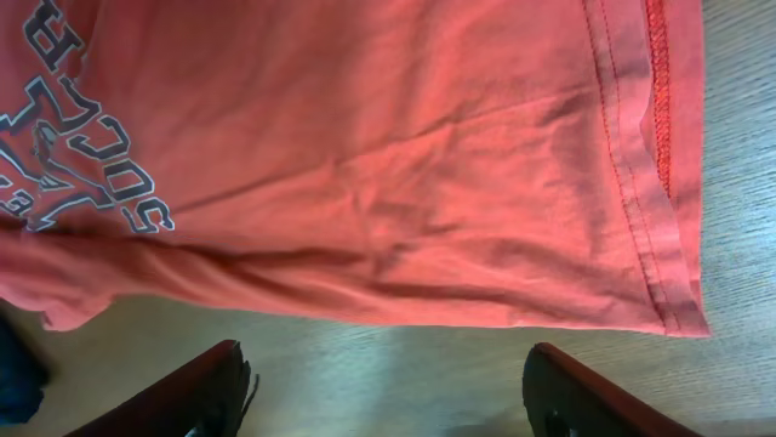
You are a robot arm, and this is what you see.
Which side of the fingers is the fabric near column 405, row 162 on, and how far over? (in m)
right by 0.011 m
How far does the hand have to reach forward to get level with the fabric near column 405, row 162? (in m)
0.147 m
In the picture from the camera on the wrist, what's the up/down difference between the fabric near column 405, row 162 and the gripper's direction line? (in m)
up by 0.006 m
